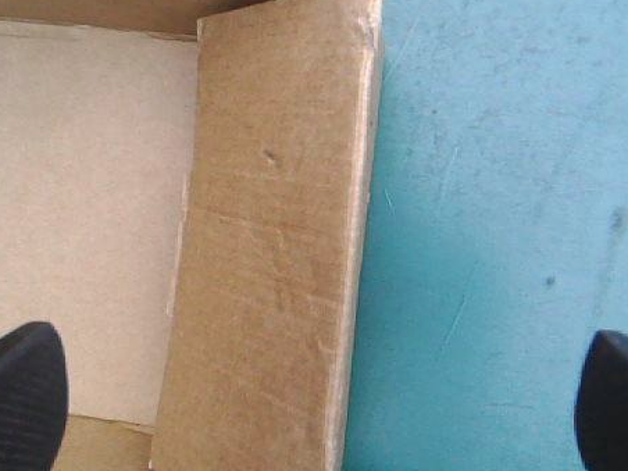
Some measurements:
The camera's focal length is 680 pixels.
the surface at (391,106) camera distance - 298 mm.
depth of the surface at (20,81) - 319 mm.
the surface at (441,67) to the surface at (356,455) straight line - 172 mm.
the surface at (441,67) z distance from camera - 294 mm.
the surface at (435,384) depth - 300 mm.
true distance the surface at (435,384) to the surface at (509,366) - 32 mm.
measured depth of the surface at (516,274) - 294 mm.
